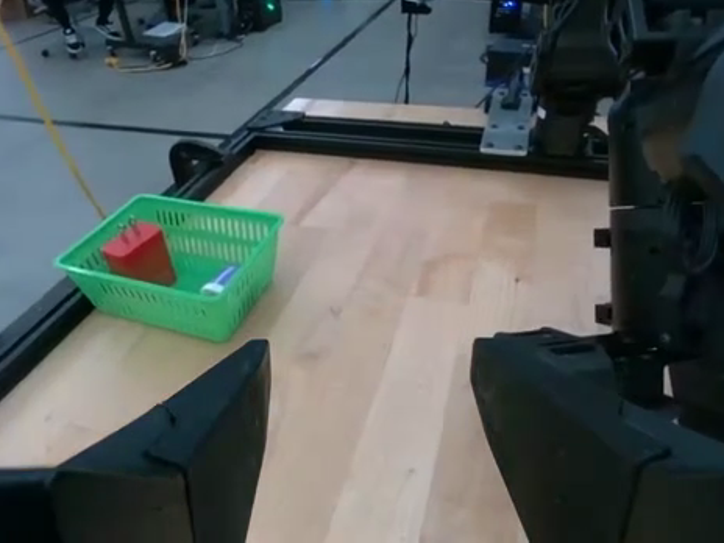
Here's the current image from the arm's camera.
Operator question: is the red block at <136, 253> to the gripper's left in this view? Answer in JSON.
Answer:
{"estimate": true}
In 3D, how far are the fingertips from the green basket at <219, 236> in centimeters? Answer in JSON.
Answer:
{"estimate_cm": 36.0}
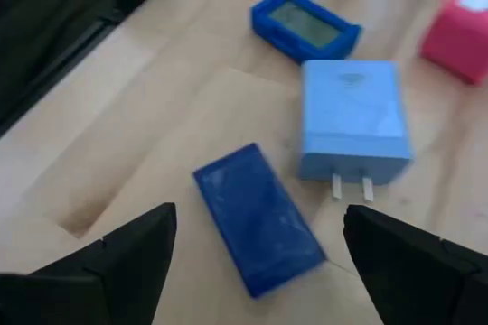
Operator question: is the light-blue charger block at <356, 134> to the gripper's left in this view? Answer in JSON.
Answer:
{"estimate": false}
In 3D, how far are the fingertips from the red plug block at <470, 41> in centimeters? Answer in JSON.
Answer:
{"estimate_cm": 14.3}
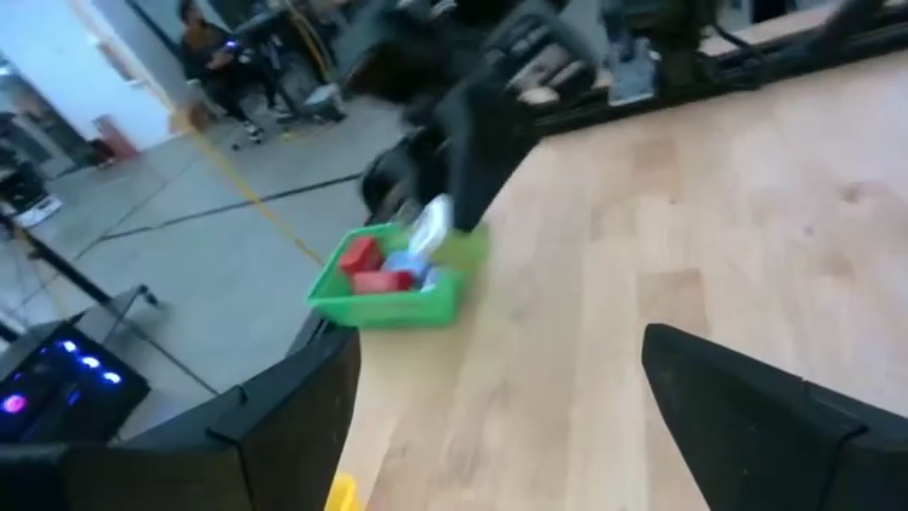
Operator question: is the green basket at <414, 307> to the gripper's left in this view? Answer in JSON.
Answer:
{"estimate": true}
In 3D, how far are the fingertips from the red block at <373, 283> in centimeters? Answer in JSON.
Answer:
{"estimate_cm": 35.9}
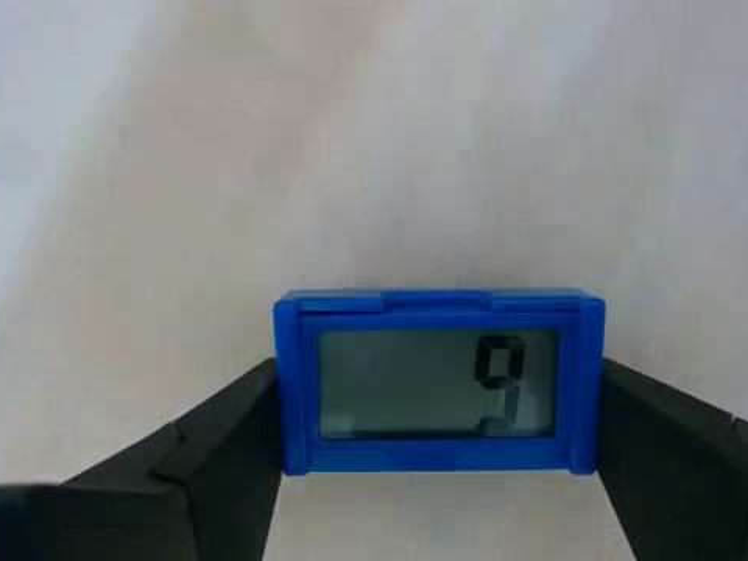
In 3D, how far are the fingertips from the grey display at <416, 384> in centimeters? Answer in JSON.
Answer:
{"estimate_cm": 1.0}
